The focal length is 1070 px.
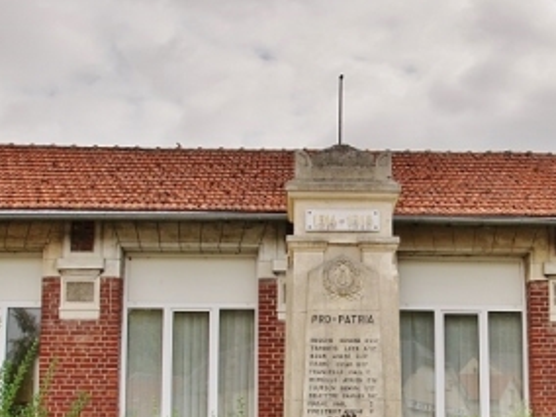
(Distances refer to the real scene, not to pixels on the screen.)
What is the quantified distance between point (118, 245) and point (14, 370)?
1.80 meters

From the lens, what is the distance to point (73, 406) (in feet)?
38.7

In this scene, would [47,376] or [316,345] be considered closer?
[316,345]

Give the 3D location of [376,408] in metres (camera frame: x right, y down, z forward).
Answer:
(0.80, 1.63, 8.60)

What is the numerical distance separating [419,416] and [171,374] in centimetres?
289

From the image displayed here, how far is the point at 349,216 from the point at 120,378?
4.37 meters

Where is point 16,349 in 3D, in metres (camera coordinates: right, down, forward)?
(-2.93, 1.60, 12.42)

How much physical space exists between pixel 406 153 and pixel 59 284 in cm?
482

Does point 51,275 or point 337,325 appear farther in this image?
point 51,275

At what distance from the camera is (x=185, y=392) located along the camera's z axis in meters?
12.3

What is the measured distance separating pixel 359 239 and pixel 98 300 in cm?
431

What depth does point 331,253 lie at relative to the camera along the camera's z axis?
29.3ft

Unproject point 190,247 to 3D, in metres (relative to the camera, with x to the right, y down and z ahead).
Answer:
(-0.98, 0.45, 12.36)

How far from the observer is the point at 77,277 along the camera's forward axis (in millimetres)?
12282

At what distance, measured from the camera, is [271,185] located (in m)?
13.1

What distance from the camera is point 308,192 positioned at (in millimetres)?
9026

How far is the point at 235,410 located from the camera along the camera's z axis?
40.2 ft

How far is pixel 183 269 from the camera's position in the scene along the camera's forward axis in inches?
491

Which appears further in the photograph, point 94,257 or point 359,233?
point 94,257

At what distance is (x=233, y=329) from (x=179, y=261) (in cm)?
101

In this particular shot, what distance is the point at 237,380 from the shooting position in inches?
485
